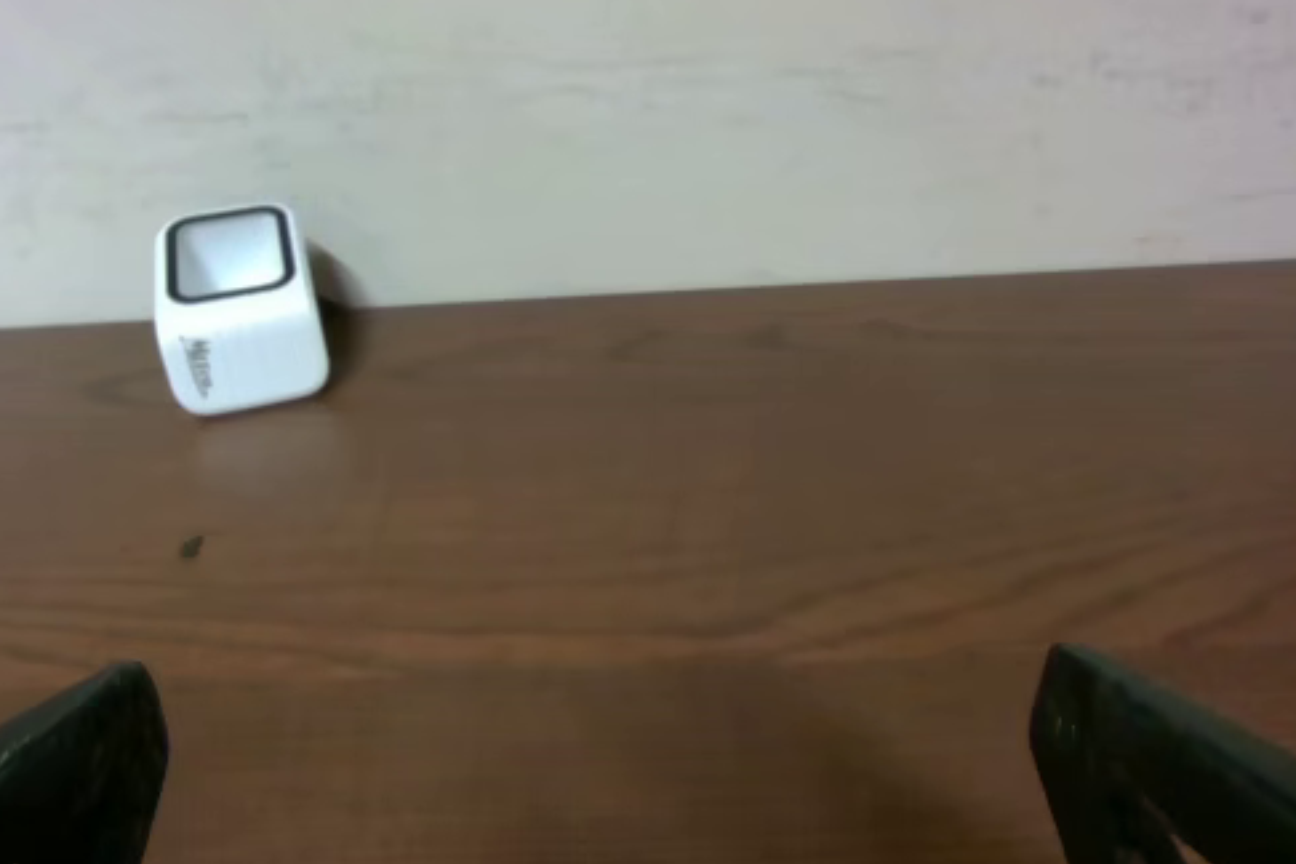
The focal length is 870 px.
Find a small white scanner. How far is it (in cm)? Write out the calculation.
Location: (244, 348)
Opposite edges: (157, 324), (314, 293)
Span in the image = √((314 − 157)² + (324 − 293)²) = 160 px
Physical span ≈ 8.5 cm
Depth = focal length × physical span / span in the image = 870 × 8.5 / 160 = 46.2 cm
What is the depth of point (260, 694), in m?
0.321
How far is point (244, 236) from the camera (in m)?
0.520
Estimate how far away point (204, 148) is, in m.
0.563
